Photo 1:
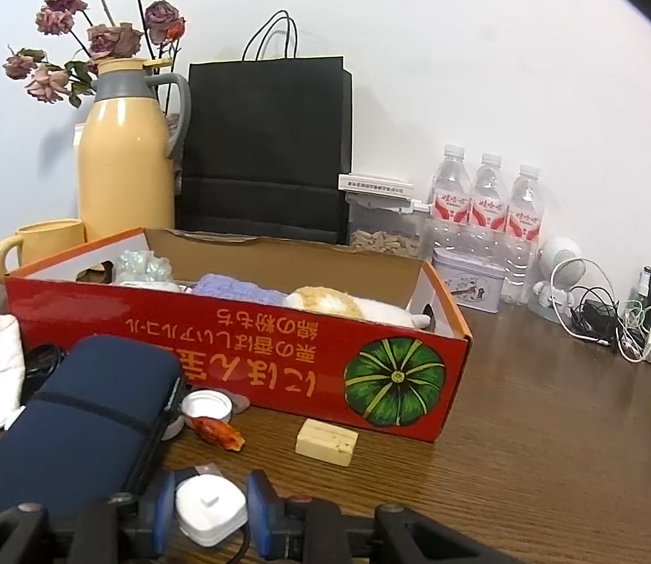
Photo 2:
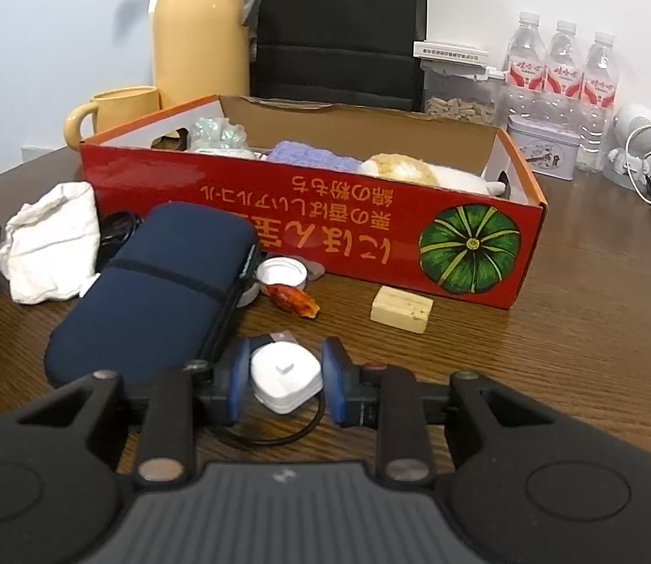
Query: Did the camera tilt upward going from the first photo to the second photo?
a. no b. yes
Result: a
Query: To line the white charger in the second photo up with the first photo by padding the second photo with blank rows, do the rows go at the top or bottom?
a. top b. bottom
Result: a
